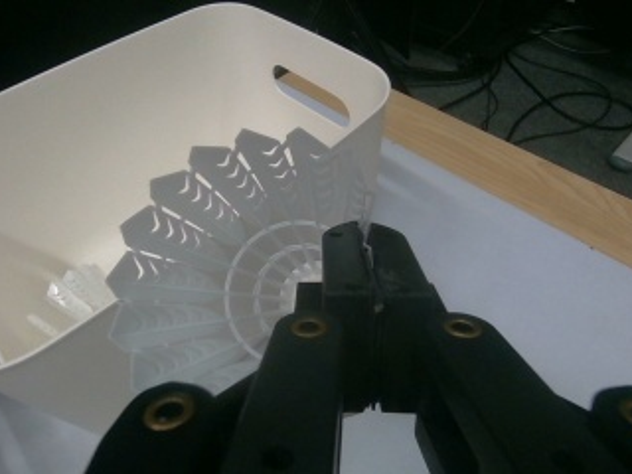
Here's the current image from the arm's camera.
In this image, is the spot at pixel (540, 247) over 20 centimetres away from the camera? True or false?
true

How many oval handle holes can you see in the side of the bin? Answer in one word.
One

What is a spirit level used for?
Checking whether a surface is level

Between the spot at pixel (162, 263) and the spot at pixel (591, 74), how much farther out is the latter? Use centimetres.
137 centimetres

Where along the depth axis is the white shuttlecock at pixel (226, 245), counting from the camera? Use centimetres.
16 centimetres

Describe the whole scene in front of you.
Your black gripper is closed near a white plastic shuttlecock at the edge of a cream-white bin. Something small and white lies inside the bin, which stands on a pale surface with a wooden edge. Dark cables lie on the floor in the background.

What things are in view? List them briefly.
Shuttlecocks, a white bin, a black gripper, a table and cables

